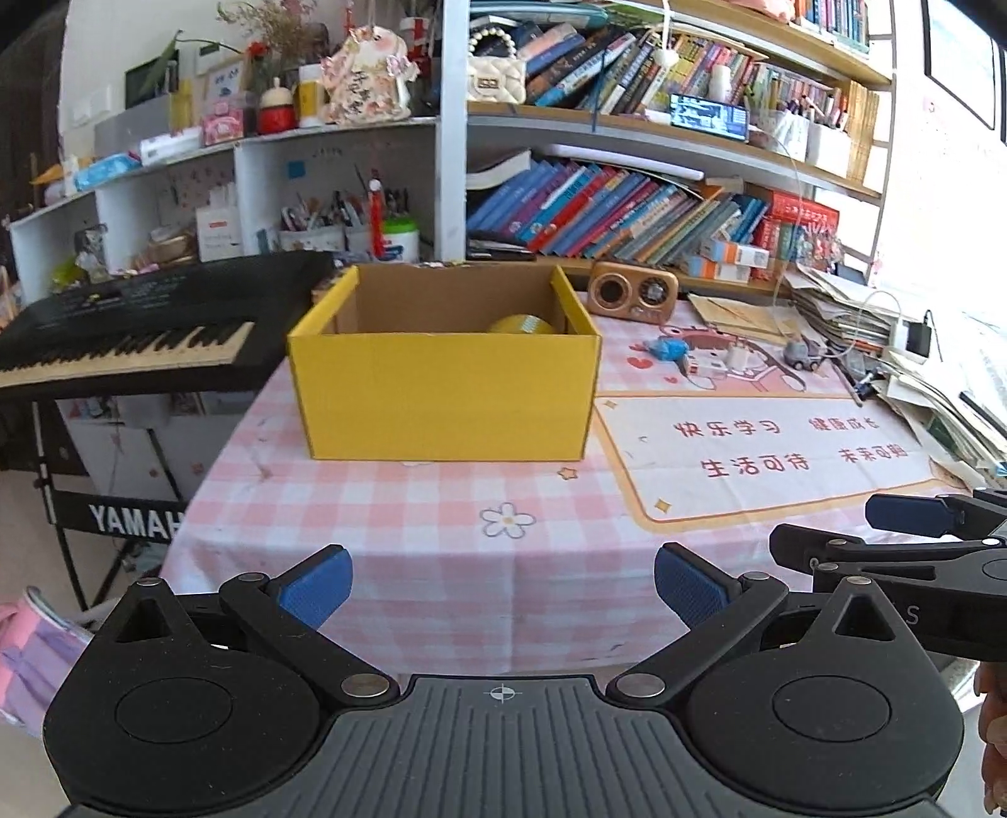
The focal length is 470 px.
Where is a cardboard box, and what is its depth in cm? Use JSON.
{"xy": [400, 370], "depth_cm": 34.2}
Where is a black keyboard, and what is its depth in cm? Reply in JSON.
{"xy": [197, 328], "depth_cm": 59.9}
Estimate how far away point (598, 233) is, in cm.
83.6
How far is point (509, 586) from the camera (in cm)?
33.5
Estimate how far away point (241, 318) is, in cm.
61.4
